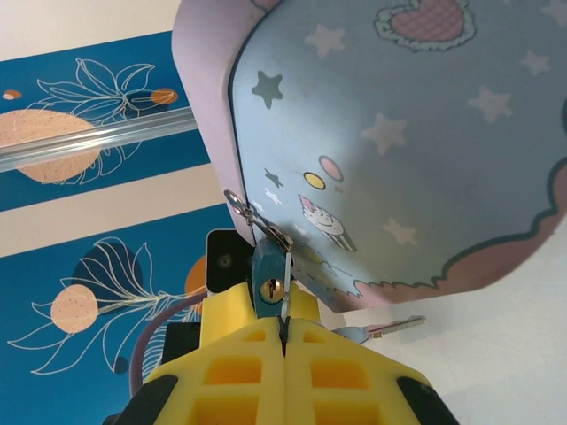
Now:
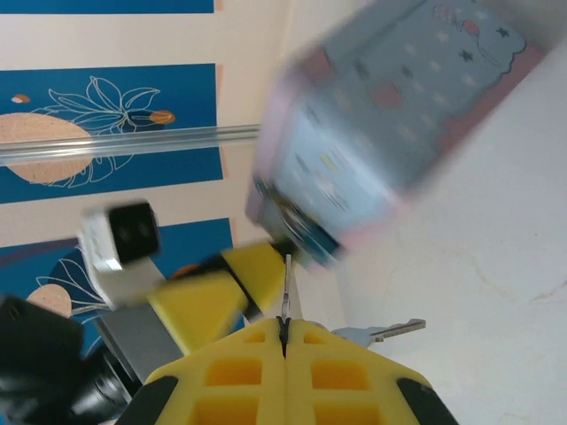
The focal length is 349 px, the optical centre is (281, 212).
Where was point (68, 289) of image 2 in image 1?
[92, 289]
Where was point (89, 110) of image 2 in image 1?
[85, 98]
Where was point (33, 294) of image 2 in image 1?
[59, 296]
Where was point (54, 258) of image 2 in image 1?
[75, 257]
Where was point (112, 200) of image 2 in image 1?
[125, 192]
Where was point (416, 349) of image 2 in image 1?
[484, 346]
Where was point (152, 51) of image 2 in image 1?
[136, 19]
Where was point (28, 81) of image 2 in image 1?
[13, 73]
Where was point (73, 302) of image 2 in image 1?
[98, 301]
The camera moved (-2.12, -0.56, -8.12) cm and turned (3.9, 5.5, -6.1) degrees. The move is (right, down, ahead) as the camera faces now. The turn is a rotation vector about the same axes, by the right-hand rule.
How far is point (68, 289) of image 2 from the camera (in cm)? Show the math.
In image 1: (92, 289)
Lens distortion: small
Without the rotation = (92, 289) rotated by (-3.9, -5.5, 6.1) degrees = (33, 296)
Disparity in x = 33 - 68 = -35 px
Pixels from centre = 33 - 281 = -248 px
Depth = (focal length × move right - pixels from centre × move ahead) / disparity = (349 × (-2.12) - (-248) × (-8.12)) / (-35) = (-739.88 - 2013.76) / (-35) = -2753.64 / (-35) = 78.7 cm
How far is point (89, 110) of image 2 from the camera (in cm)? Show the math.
In image 1: (85, 98)
Lens distortion: small
Without the rotation = (85, 98) rotated by (-3.9, -5.5, 6.1) degrees = (56, 95)
Disparity in x = 56 - 89 = -33 px
Pixels from centre = 56 - 281 = -225 px
Depth = (focal length × move right - pixels from centre × move ahead) / disparity = (349 × (-2.12) - (-225) × (-8.12)) / (-33) = (-739.88 - 1827) / (-33) = -2566.88 / (-33) = 77.8 cm
